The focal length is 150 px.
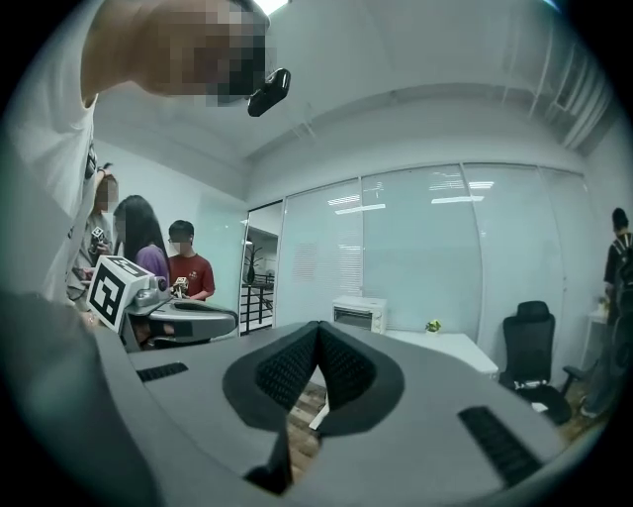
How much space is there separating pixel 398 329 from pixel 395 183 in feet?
4.534

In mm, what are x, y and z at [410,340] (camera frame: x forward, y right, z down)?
(925, 703, 658)

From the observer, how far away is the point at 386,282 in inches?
49.59

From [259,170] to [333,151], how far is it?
1542mm

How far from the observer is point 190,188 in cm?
168.4

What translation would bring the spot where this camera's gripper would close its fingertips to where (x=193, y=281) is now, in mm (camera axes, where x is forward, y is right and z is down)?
(831, -937, 168)

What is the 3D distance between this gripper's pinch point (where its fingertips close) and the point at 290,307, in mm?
1778

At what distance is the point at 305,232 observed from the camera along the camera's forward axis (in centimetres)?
179.2

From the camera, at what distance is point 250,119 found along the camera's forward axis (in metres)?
1.711

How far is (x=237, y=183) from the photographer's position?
243.4 cm

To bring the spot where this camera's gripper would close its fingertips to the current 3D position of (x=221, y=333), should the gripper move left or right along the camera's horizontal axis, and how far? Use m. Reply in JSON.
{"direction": "left", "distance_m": 0.105}

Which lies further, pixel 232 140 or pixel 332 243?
pixel 232 140

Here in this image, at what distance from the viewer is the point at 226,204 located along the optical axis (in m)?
2.173

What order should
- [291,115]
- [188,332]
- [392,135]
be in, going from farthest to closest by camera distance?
[291,115]
[392,135]
[188,332]

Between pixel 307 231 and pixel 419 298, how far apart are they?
4.482 feet

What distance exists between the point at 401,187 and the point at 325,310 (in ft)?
4.795

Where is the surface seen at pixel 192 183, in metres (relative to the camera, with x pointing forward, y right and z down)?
(1.700, -1.832, -1.010)

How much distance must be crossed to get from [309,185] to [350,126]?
105.3 cm

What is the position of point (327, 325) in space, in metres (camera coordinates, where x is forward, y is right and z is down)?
(0.100, 0.007, 0.051)

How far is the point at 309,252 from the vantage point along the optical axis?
172.2cm

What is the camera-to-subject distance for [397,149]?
1344 millimetres

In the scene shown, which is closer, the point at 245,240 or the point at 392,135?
the point at 392,135

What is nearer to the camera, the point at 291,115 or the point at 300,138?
the point at 291,115

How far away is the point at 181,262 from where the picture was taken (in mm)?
933

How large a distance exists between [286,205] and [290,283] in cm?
107.4

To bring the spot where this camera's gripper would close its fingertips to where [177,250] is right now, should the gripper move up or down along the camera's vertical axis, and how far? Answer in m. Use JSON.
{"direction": "up", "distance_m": 0.073}

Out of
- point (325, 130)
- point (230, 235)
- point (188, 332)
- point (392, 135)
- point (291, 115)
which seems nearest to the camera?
point (188, 332)
